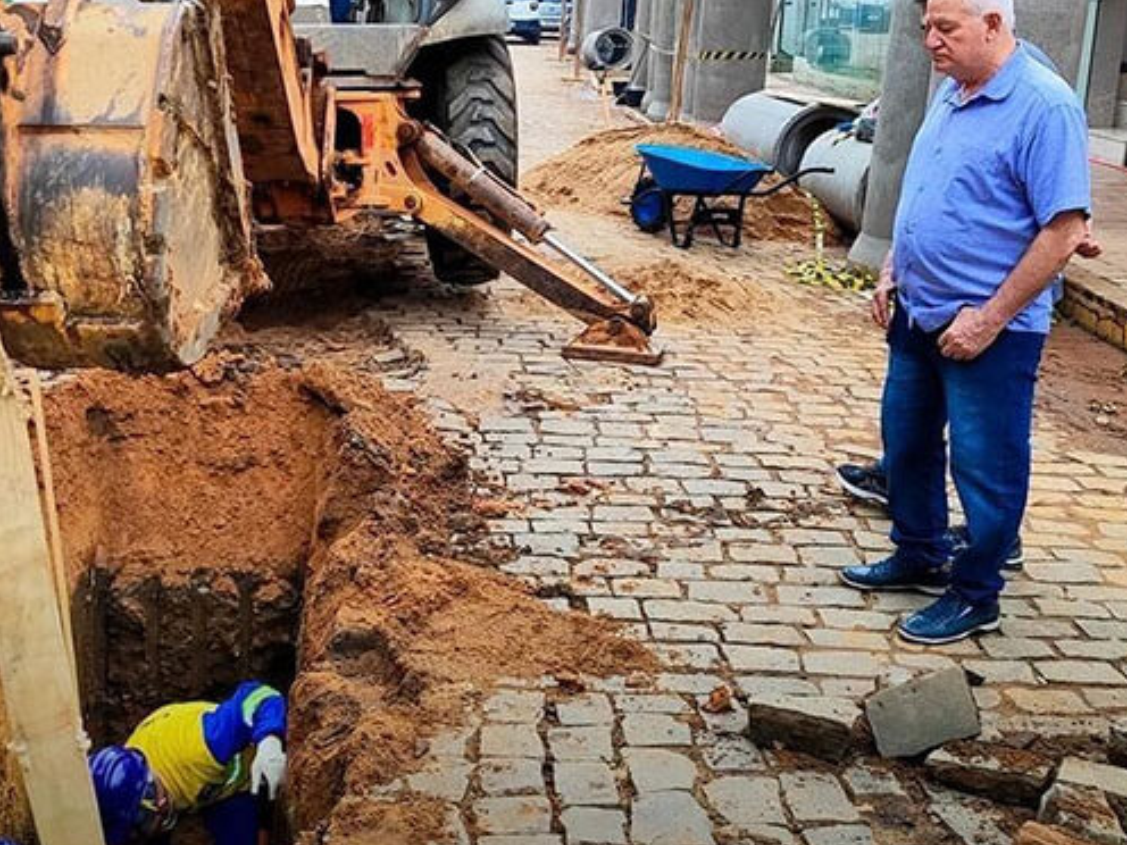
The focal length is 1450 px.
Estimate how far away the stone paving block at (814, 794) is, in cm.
353.5
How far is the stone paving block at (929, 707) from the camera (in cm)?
370.1
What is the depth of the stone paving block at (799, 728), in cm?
372.1
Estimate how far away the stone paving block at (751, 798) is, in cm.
352.3
